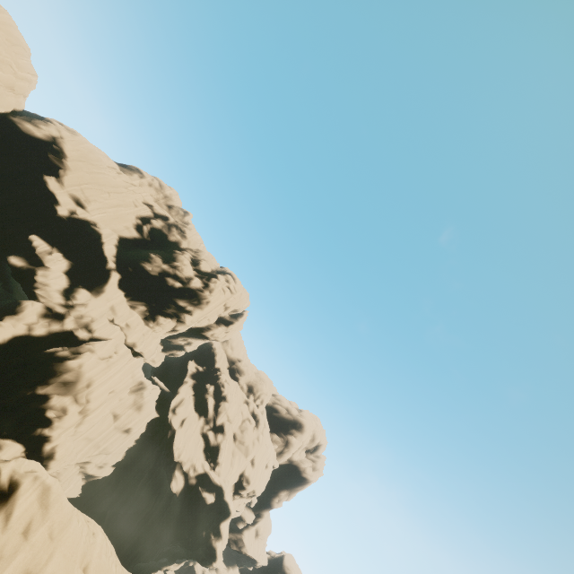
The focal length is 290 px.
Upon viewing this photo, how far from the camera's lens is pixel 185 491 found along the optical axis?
1569 inches

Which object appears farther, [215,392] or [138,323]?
[215,392]

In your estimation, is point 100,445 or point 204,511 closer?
point 100,445

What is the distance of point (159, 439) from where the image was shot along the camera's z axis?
42906 millimetres

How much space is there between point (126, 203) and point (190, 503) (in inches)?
1774

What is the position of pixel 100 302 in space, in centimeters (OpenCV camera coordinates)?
(-2219, 186, 3406)

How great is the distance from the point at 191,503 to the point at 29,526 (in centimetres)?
3776

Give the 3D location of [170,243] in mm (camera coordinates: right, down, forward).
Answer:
(-19400, -7266, 47938)

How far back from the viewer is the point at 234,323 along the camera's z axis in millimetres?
51938

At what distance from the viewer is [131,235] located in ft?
145

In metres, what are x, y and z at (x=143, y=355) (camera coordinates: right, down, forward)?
(-18.46, 8.85, 37.03)

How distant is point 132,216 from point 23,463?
42.0 meters

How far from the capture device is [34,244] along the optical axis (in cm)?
3288

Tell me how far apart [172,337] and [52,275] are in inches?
826

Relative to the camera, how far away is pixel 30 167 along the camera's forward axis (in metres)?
35.8

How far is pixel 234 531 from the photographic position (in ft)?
259

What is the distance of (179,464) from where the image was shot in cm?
4106

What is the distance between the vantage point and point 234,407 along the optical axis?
181 ft

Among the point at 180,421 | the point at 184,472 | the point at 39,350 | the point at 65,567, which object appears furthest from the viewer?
the point at 180,421

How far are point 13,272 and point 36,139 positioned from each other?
1799cm

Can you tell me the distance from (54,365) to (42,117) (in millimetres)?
34266

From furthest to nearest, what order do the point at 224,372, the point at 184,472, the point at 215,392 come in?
the point at 224,372 → the point at 215,392 → the point at 184,472

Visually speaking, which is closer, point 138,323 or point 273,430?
point 138,323
